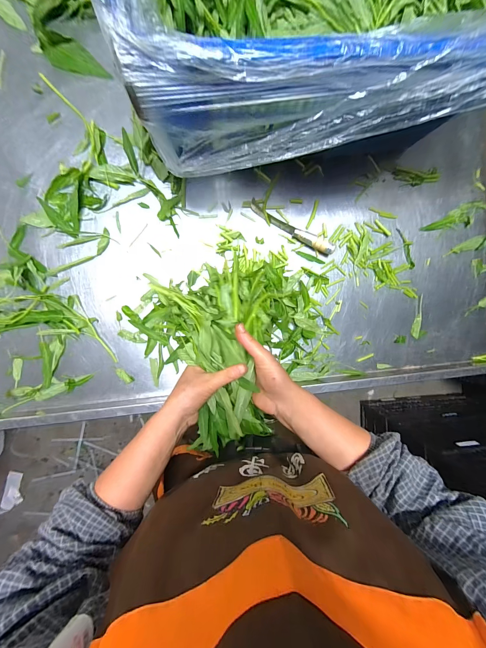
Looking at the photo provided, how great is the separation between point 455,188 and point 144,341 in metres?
0.800

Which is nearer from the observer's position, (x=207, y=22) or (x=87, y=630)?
(x=87, y=630)

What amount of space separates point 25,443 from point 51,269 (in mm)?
1256

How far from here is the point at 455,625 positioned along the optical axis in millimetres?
160

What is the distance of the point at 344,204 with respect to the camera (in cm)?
58.3

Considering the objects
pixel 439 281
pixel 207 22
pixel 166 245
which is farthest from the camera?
pixel 439 281

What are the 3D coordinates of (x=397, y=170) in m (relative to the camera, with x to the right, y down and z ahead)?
(0.353, -0.352, 0.592)

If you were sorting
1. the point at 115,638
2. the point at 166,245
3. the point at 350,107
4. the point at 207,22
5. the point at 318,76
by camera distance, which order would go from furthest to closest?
the point at 166,245
the point at 207,22
the point at 350,107
the point at 318,76
the point at 115,638

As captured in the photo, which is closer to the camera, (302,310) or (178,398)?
(178,398)

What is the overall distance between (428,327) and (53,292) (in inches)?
32.94

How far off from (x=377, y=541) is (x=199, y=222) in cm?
55.9

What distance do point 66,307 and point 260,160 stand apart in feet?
1.523

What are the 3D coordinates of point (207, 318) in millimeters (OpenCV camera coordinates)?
(-59, -9, 423)

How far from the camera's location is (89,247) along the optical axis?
53.7 cm

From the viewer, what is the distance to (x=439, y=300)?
0.613 metres

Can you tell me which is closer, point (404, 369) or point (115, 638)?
point (115, 638)

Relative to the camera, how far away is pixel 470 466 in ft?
2.908

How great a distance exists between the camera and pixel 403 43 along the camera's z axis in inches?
11.15

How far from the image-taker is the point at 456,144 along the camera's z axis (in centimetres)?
60.0

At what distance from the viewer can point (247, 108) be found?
0.314 m

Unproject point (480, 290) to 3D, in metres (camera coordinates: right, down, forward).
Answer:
(0.569, -0.079, 0.618)

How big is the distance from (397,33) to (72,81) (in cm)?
57.3

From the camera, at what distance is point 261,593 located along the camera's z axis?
0.144m
